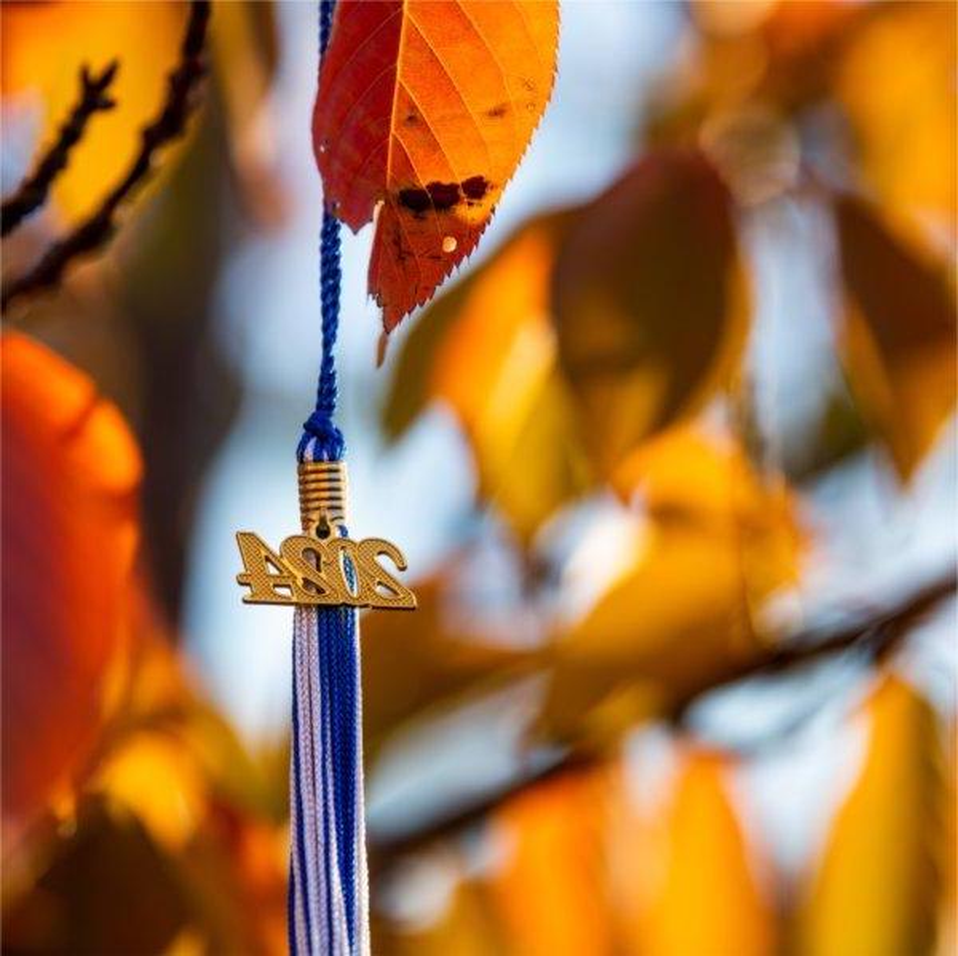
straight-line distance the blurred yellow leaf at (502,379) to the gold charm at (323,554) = 169 millimeters.
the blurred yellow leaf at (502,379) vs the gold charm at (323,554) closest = The gold charm.
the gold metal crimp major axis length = 11 millimeters.
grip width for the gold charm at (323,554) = 28 millimeters.
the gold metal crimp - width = 7 millimeters.
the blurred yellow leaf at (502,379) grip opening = 36 millimeters.
